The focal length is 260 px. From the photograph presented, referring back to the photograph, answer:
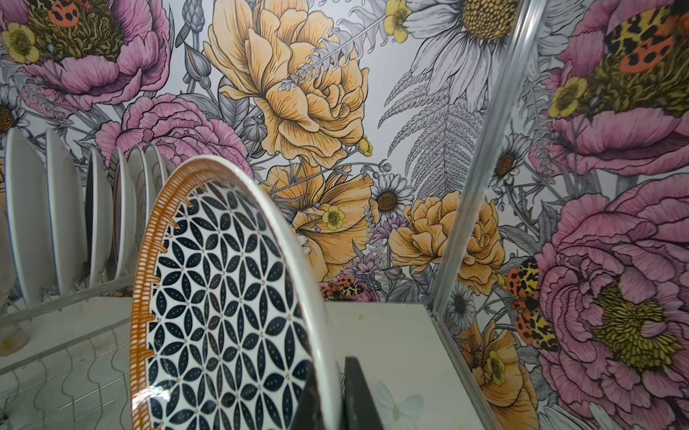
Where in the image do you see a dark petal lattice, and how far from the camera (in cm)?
(223, 312), 17.1 cm

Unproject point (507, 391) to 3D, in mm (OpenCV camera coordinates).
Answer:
(341, 346, 536)

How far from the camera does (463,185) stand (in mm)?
676

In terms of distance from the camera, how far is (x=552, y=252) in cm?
46.4

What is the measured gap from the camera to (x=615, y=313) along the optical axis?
36.8cm

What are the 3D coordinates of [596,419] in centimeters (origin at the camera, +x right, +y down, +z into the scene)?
(36.8, 27.9, 37.6)

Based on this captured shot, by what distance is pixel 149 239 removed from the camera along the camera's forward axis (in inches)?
7.56

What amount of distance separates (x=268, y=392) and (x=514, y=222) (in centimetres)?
58.0

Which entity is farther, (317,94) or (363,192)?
(363,192)

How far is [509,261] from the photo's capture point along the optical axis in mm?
560

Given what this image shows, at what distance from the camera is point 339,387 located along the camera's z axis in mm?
69

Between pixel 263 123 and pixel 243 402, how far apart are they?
519 millimetres

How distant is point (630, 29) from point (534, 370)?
20.50 inches

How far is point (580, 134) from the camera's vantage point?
1.416ft

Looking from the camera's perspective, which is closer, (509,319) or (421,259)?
(509,319)

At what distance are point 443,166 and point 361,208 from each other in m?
0.227

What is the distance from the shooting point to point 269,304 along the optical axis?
0.146 m

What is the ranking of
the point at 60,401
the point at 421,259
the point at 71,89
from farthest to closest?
the point at 421,259, the point at 71,89, the point at 60,401
